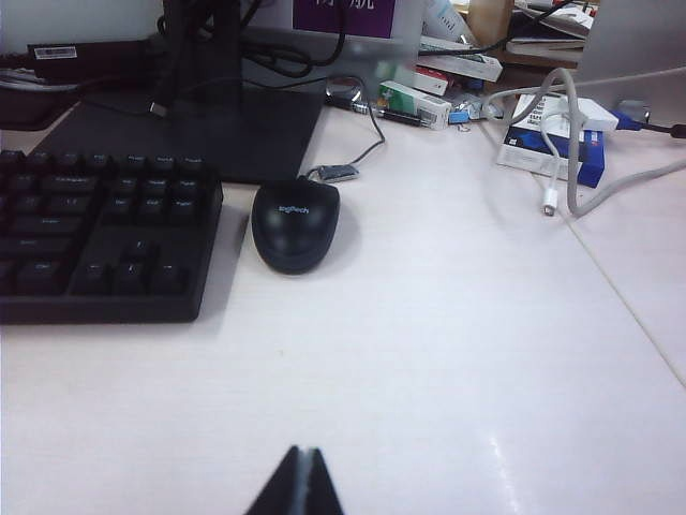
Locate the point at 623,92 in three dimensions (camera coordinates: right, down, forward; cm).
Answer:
(34.1, -20.9, 61.6)

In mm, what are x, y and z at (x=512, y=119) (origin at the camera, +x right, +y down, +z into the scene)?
(174, -151, 528)

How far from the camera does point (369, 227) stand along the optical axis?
37.9 centimetres

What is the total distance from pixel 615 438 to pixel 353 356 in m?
0.138

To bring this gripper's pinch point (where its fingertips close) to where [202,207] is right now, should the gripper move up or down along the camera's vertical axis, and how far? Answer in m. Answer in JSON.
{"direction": "up", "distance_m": 0.072}

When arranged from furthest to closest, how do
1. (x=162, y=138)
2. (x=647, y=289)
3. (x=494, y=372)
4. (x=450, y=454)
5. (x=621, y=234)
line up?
(x=162, y=138) → (x=621, y=234) → (x=647, y=289) → (x=494, y=372) → (x=450, y=454)

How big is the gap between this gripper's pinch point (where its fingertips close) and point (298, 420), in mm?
150

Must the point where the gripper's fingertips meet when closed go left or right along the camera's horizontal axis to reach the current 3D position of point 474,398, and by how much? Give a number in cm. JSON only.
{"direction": "right", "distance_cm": 7.3}

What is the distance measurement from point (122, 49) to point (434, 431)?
0.495 meters

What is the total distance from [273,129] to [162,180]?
0.607ft

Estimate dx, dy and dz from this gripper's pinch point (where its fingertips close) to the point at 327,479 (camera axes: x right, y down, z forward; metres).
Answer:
(-0.002, 0.058, 0.119)

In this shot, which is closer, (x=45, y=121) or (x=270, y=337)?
(x=270, y=337)

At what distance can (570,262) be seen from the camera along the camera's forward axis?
36.4 centimetres

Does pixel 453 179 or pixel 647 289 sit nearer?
pixel 647 289

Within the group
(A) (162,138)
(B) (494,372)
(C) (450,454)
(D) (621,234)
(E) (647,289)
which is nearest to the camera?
(C) (450,454)

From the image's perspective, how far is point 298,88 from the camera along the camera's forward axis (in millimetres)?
581

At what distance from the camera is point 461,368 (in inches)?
10.73

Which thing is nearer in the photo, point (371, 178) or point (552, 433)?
point (552, 433)

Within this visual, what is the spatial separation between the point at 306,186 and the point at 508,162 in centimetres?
23.3

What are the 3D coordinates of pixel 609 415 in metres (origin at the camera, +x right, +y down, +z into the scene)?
(0.134, 0.082, 0.255)

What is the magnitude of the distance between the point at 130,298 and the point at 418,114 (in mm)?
401

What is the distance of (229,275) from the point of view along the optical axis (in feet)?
1.049

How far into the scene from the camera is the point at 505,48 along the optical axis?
2.097 ft

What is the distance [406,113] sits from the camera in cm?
56.6

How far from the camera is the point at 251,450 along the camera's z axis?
0.223 meters

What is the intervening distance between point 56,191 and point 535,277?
32.5cm

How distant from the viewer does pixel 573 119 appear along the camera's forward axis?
38.1 centimetres
